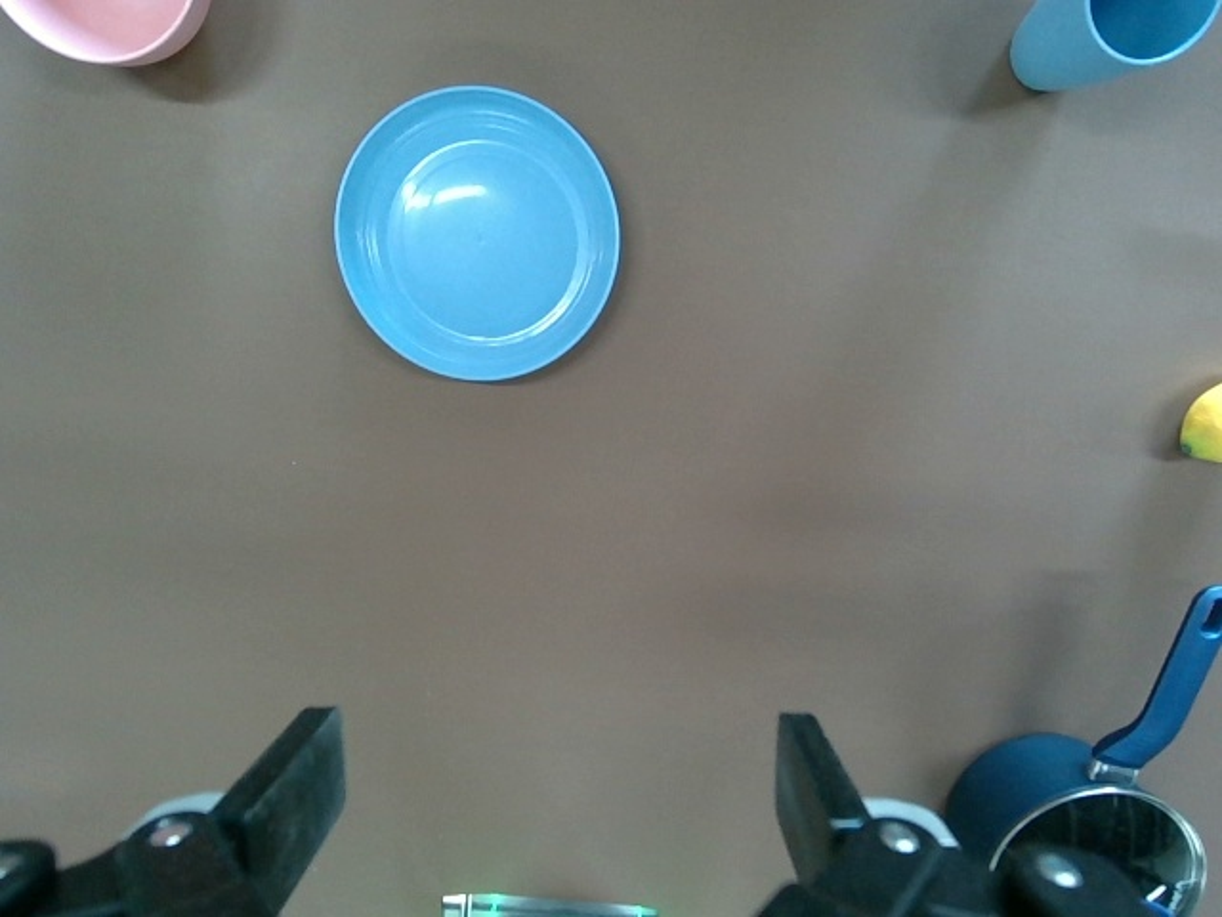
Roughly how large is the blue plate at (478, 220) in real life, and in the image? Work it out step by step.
Physical size ≈ 20.1 cm
Opposite edges: (412, 102), (543, 366)
Size in pixels = sqrt((543 - 412)^2 + (366 - 102)^2) = 295 px
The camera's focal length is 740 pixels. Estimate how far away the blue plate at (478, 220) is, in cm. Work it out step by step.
Distance from the camera = focal length * physical size / size in pixels = 740 * 20.1 / 295 = 50.4 cm
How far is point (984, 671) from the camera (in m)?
0.62
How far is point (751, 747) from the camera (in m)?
0.63
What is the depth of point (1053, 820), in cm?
56.7
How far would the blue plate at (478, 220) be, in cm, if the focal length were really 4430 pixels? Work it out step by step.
Distance from the camera = focal length * physical size / size in pixels = 4430 * 20.1 / 295 = 301.8 cm
